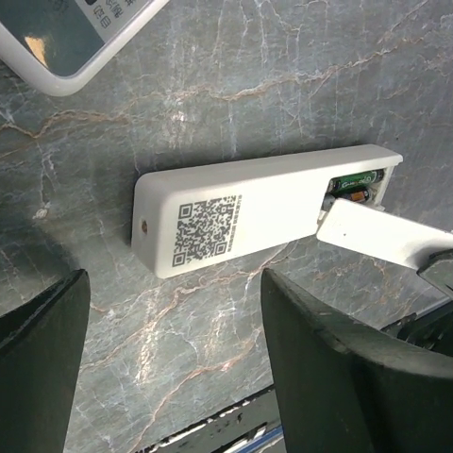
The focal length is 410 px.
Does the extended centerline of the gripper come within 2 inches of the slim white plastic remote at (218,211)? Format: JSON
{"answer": true}
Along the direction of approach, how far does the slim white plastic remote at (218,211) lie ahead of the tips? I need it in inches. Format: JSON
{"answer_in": 0.7}
